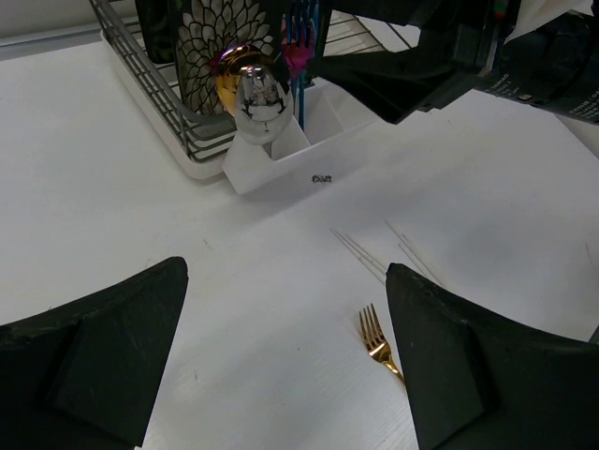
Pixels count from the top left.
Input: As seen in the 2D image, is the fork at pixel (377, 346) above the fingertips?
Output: no
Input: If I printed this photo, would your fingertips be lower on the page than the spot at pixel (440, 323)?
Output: no
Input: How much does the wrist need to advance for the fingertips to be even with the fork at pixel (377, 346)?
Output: 7.5 centimetres
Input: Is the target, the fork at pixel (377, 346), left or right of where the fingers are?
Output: right
